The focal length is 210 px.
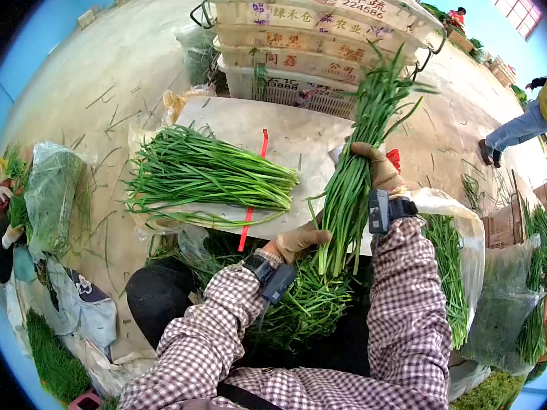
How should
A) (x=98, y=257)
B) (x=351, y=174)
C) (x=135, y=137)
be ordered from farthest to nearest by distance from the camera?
(x=98, y=257), (x=135, y=137), (x=351, y=174)

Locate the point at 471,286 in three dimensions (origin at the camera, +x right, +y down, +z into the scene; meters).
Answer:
(0.719, 0.298, 0.460)

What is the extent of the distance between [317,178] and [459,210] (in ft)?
1.572

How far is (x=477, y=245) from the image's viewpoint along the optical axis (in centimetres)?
45.7

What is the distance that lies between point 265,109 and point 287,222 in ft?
1.195

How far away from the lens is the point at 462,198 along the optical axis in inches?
37.74

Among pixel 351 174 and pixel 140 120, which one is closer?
pixel 351 174

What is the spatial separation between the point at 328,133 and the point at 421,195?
0.335 metres

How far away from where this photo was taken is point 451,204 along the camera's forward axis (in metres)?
0.468

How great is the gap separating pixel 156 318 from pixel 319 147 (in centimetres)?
59.2

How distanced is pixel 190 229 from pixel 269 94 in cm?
57.7

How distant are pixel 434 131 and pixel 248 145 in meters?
1.362

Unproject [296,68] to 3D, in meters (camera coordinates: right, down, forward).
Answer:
(0.069, -0.465, 0.601)

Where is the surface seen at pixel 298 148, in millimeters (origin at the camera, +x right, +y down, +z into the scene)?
(68, -158, 571)

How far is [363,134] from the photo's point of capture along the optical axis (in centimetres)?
35.5

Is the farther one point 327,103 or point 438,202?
point 327,103

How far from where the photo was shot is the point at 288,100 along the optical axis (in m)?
0.768

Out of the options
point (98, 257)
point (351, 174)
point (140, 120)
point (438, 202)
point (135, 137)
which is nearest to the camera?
point (351, 174)

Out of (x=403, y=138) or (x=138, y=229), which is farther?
(x=403, y=138)

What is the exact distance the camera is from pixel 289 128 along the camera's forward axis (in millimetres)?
594

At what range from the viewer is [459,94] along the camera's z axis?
1.306m

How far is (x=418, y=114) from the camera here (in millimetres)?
1096

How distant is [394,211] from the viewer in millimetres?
304
